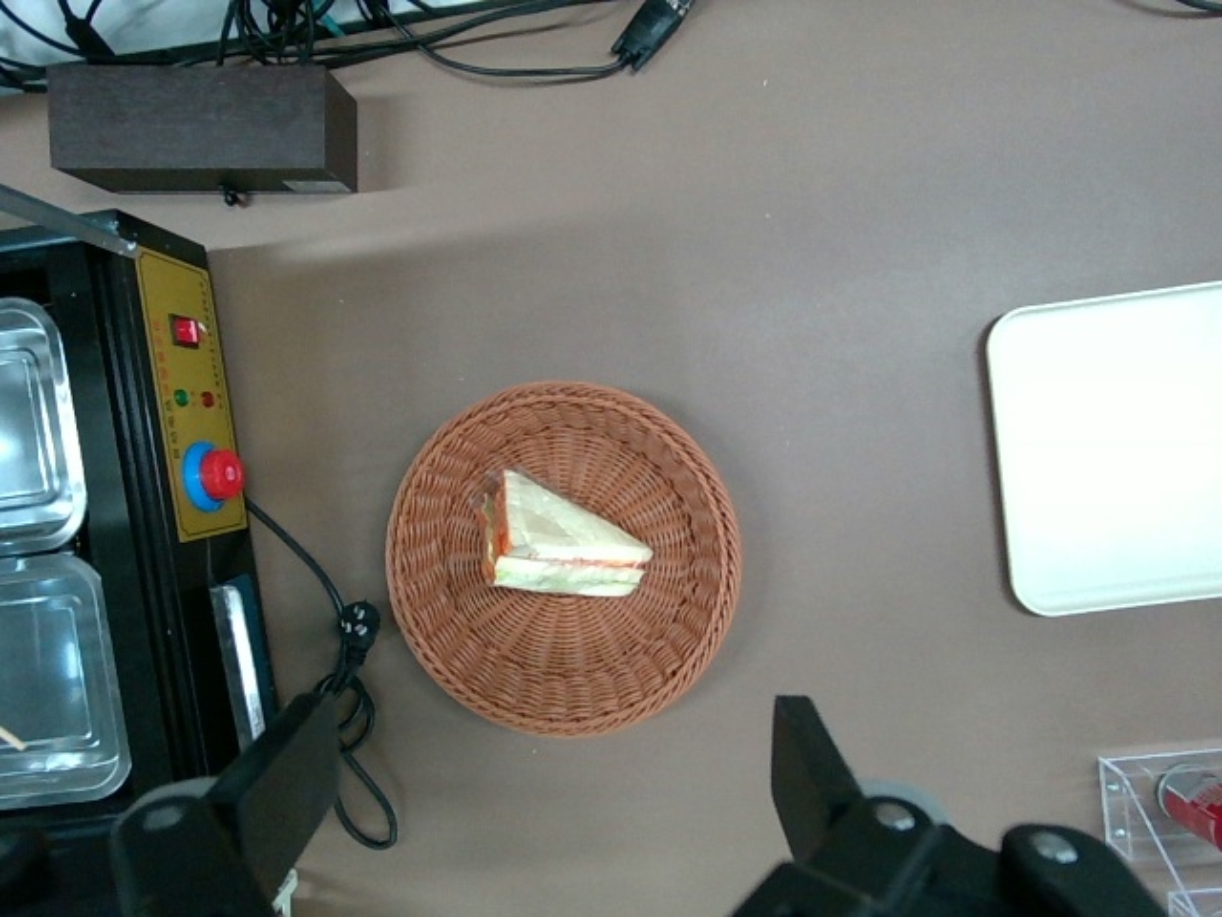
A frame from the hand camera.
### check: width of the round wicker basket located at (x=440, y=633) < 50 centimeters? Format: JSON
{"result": true}

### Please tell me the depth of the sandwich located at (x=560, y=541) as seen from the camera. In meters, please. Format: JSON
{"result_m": 0.554}

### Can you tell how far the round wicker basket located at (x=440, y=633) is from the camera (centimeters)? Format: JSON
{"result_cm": 63.3}

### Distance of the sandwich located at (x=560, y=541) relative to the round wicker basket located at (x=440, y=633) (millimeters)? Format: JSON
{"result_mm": 160}

